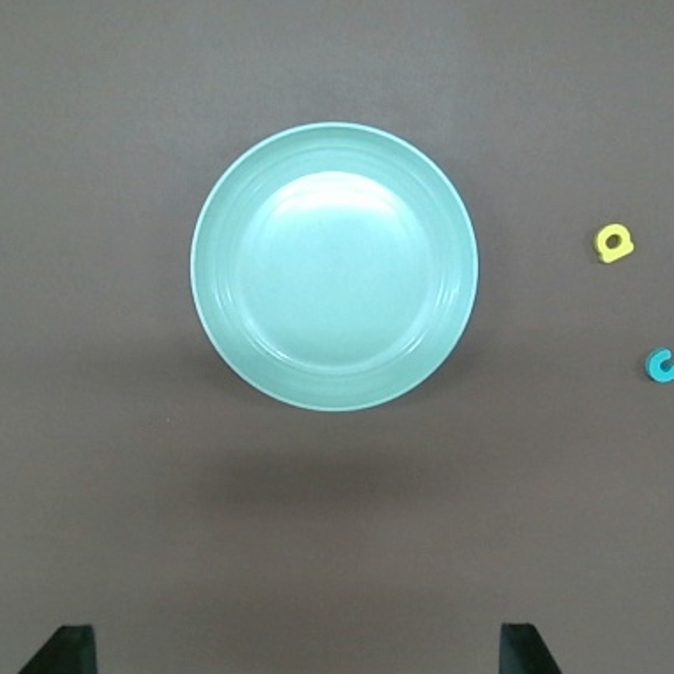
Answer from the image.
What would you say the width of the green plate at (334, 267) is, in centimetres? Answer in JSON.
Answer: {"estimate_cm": 19.7}
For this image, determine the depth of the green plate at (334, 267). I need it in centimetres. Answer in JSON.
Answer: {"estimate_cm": 49.1}
